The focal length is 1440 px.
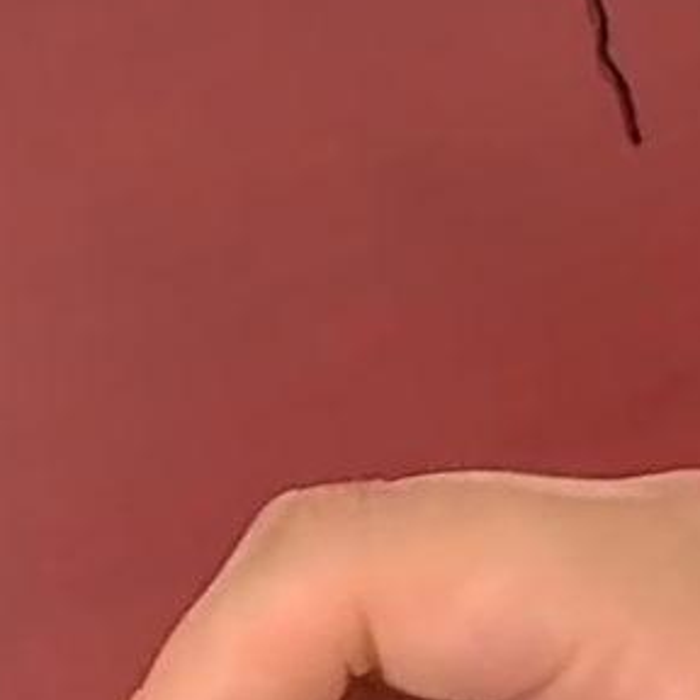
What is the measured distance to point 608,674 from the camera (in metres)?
0.133

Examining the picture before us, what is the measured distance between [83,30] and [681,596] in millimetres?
244

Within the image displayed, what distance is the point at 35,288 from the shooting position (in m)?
0.300

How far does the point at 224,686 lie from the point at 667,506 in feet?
0.155

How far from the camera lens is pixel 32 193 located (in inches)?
12.36

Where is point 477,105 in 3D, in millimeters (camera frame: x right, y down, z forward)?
(30, -57, 337)

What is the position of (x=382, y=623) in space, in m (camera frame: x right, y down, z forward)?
(0.003, 0.025, 0.135)

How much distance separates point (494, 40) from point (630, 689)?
0.239 meters

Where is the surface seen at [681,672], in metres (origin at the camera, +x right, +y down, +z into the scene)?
(0.030, 0.029, 0.132)

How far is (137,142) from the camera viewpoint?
1.059 ft

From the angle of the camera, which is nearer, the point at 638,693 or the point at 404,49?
the point at 638,693

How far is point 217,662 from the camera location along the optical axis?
13.7 cm

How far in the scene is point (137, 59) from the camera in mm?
334

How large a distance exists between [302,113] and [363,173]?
22 mm

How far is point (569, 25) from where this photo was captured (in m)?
0.349

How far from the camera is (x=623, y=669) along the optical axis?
0.437ft

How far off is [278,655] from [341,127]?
208 mm

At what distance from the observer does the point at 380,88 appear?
338 mm

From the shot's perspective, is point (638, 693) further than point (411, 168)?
No

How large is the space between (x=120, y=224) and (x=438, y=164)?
0.239 feet
